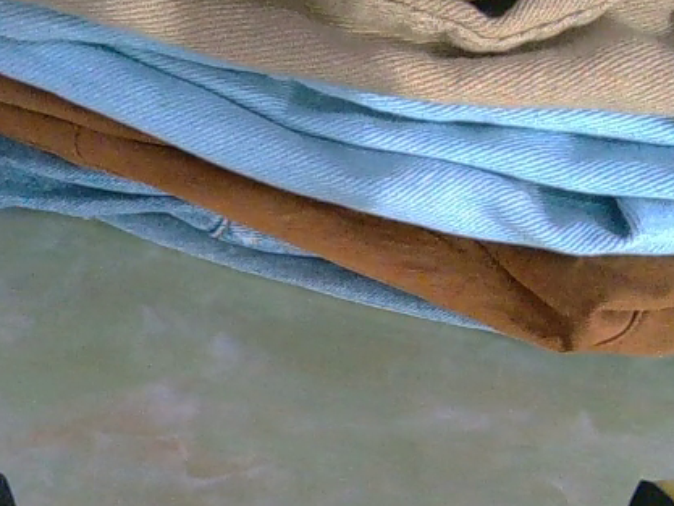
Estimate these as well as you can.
What's the extra depth of point (346, 456) beyond point (564, 73)? A rough figure will do. 3 cm.
What's the extra depth of point (375, 341) beyond point (603, 5)? A rough figure will do. 6 cm.
Camera distance of point (128, 168)? A rough figure will do. 20 cm.
Camera distance of point (215, 490)? A rough figure will do. 18 cm.
For the log: distance between point (233, 500) and point (346, 456)? A rough figure will do. 3 cm.
Find the real distance, not the image one, between point (215, 490) and point (564, 73). A rough figure will do. 14 cm.
